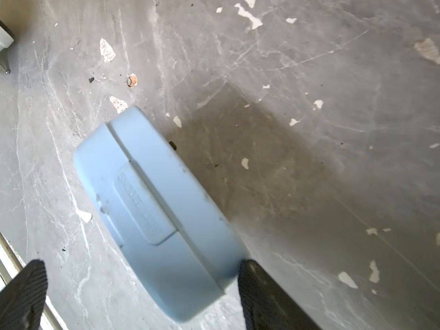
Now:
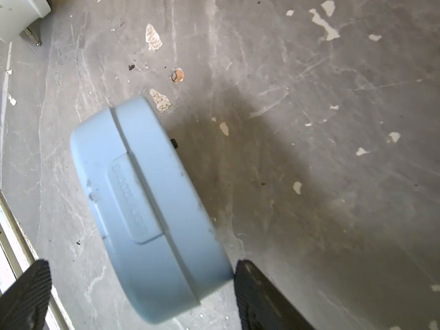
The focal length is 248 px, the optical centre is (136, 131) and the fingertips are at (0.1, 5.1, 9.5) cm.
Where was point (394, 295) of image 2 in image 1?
[337, 244]
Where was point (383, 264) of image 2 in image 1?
[325, 219]
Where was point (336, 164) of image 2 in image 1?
[274, 136]
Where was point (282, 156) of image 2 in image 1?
[229, 138]
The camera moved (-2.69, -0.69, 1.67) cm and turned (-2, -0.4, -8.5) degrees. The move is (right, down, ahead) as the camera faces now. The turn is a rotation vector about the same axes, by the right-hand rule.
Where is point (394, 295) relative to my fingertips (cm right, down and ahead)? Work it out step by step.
Match in image 1: (337, 244)
Lens distortion: small
With the camera's turn undone = (337, 244) rotated by (2, 0.4, 8.5) degrees = (318, 262)
Disparity in x = 318 − 394 = -76 px
Pixels from centre = 318 − 136 = 182 px
Depth = (focal length × move right − pixels from centre × move ahead) / disparity = (248 × (-2.69) − 182 × 1.67) / (-76) = (-667.12 − 303.94) / (-76) = -971.06 / (-76) = 12.8 cm
Right of the camera ≈ 13.3 cm
Down from the camera ≈ 7.9 cm
From the fingertips = (right, down, depth) − fingertips = (13.3, 7.9, 12.8) − (0.1, 5.1, 9.5) = (13.2, 2.8, 3.3) cm
Between the fingers? no
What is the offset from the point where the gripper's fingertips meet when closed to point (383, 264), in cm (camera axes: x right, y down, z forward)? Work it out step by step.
Match in image 1: (325, 219)
Lens distortion: small
With the camera's turn undone = (325, 219) rotated by (2, 0.4, 8.5) degrees = (311, 237)
Disparity in x = 311 − 383 = -72 px
Pixels from centre = 311 − 136 = 175 px
Depth = (focal length × move right − pixels from centre × move ahead) / disparity = (248 × (-2.69) − 175 × 1.67) / (-72) = (-667.12 − 292.25) / (-72) = -959.37 / (-72) = 13.3 cm
Right of the camera ≈ 13.3 cm
Down from the camera ≈ 6.7 cm
From the fingertips = (right, down, depth) − fingertips = (13.3, 6.7, 13.3) − (0.1, 5.1, 9.5) = (13.2, 1.6, 3.8) cm
Between the fingers? no
